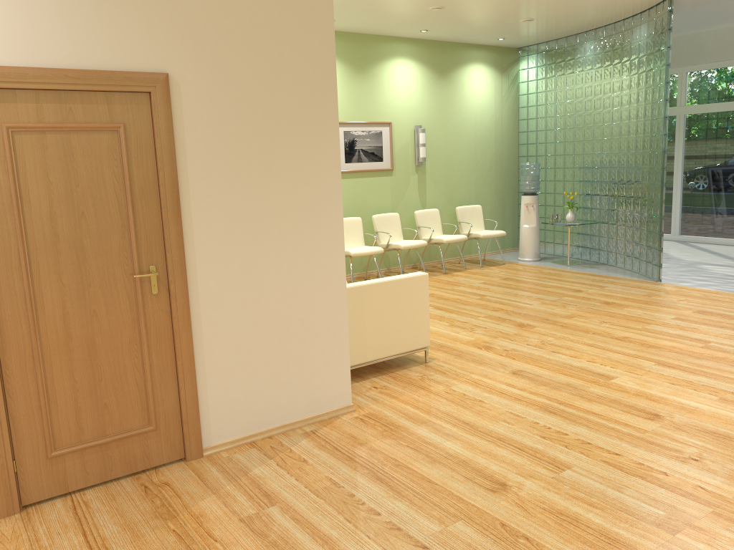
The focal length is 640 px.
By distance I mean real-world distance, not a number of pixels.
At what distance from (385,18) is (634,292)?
4452mm

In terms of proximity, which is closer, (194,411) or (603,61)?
(194,411)

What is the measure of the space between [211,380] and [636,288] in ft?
18.9

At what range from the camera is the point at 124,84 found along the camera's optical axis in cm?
315

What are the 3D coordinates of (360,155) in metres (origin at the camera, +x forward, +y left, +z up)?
(8.90, 0.09, 1.68)

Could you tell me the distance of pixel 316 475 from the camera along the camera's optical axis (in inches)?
133

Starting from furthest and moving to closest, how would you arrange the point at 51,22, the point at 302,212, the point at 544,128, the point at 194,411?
the point at 544,128 > the point at 302,212 > the point at 194,411 > the point at 51,22

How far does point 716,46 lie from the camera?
10.3m

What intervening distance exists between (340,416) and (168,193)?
1.80 m

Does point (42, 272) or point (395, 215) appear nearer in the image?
point (42, 272)

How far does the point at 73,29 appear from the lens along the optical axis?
118 inches

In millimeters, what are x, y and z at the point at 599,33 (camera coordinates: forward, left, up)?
(8961, -3279, 3410)

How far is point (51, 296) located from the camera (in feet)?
10.2

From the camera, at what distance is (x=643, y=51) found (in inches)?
318

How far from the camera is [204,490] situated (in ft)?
10.7

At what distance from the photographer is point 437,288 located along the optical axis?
810cm

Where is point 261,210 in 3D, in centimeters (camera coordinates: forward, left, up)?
(368, 61, 37)

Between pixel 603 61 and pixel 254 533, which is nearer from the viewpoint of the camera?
pixel 254 533

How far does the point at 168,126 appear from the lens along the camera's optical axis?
3299 mm

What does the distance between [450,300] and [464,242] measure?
2.53 metres

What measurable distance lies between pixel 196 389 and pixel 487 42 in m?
8.01

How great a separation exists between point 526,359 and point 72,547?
3534 millimetres

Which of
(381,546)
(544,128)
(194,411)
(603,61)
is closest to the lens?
(381,546)
